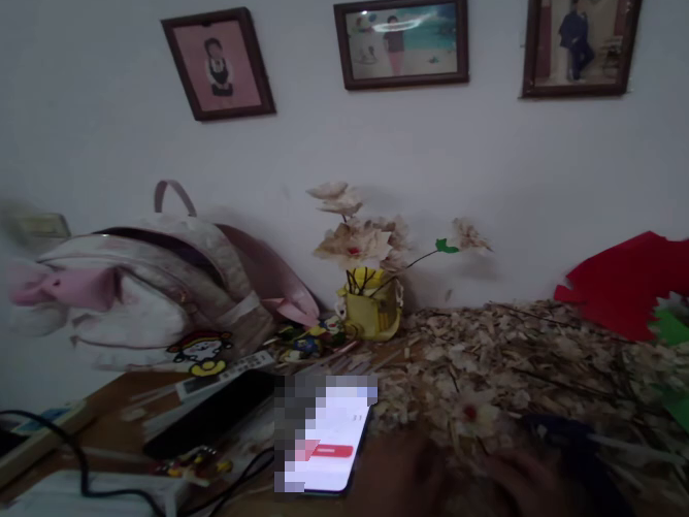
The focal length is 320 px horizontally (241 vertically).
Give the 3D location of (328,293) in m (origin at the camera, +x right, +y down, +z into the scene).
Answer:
(-0.026, 0.095, 0.716)

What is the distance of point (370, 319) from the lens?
591 millimetres

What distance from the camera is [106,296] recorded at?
485 mm

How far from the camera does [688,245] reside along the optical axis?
0.424 m

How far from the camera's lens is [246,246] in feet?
2.346

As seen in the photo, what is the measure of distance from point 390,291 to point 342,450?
0.290 meters

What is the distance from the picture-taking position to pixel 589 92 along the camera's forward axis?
0.385 metres

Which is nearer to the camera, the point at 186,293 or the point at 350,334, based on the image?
the point at 186,293

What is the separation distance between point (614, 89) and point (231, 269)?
0.715 metres

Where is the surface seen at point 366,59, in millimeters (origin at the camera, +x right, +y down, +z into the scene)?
(32, -420, 476)

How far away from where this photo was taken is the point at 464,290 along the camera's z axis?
24.55 inches

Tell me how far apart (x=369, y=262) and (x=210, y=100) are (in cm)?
52.5

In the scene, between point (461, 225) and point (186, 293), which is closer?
point (461, 225)

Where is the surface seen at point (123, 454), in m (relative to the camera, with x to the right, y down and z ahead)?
(-0.228, 0.280, 0.467)

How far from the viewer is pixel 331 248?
361 mm

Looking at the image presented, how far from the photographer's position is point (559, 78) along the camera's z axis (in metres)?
0.384

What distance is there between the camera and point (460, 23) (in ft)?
1.317

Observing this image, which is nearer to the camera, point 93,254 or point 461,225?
point 461,225

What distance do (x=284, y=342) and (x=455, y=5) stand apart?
0.760m

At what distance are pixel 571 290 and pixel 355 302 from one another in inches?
15.35

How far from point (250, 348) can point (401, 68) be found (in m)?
0.654
